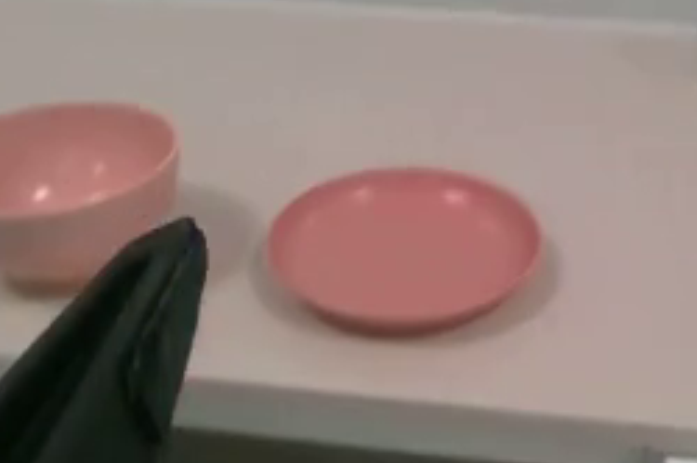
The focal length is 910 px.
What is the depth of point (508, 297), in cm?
54.3
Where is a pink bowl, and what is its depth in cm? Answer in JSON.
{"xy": [46, 182], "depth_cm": 59.6}
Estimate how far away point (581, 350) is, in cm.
50.6
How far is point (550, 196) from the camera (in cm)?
64.4
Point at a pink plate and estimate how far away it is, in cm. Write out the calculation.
Position in the image: (400, 244)
Opposite edges: (269, 249), (539, 249)
Apparent span = 539 - 269 = 270 px
Actual span: about 16.6 cm
Distance = focal length * actual span / apparent span = 910 * 16.6 / 270 = 55.9 cm
